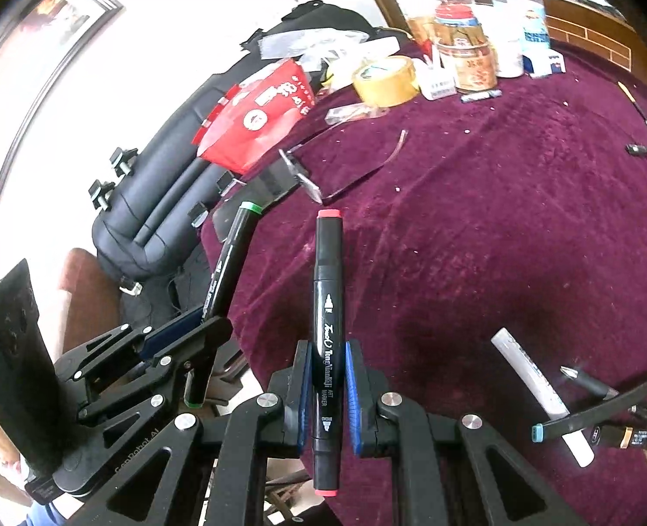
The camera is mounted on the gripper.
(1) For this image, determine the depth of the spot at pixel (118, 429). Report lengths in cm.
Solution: Depth: 8 cm.
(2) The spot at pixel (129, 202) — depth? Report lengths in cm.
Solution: Looks like 97 cm.
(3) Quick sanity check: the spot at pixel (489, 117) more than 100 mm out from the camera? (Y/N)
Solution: Y
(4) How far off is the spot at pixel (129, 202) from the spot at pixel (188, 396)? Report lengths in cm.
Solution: I get 120 cm.
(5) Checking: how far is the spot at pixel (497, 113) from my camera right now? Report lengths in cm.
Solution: Somewhere near 25 cm.
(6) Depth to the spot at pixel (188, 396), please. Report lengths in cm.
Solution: 15 cm or so.
